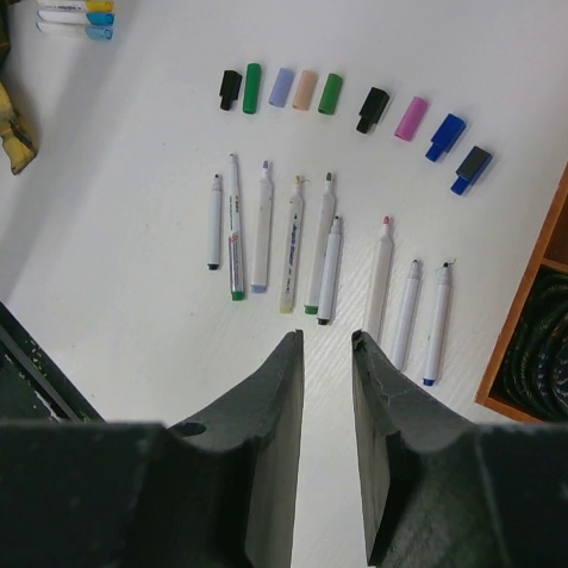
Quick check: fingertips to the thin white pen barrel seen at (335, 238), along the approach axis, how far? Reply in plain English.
For the fingertips to be even with the thin white pen barrel seen at (335, 238), the arm must advance 6.8 inches.
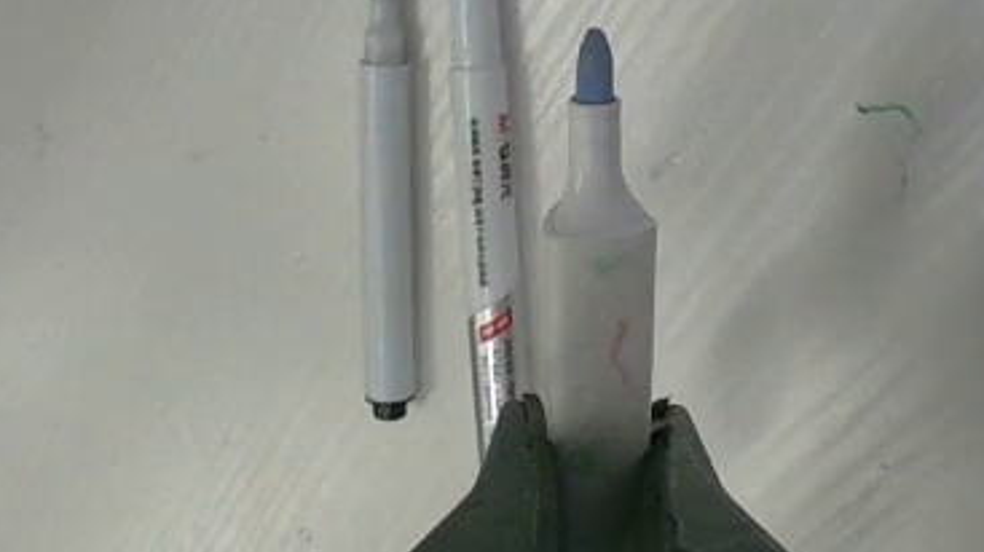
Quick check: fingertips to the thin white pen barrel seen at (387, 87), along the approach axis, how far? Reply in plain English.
For the fingertips to be even with the thin white pen barrel seen at (387, 87), the arm must advance 2.6 inches.
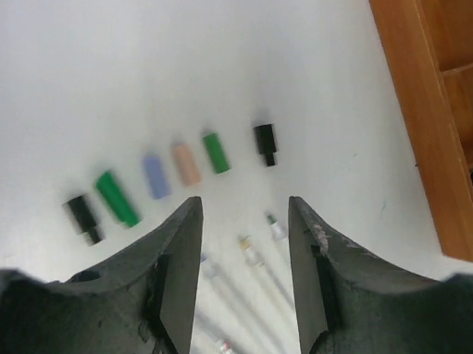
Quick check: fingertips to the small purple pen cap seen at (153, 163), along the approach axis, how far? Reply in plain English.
For the fingertips to be even with the small purple pen cap seen at (153, 163), the arm must advance 3.1 inches.
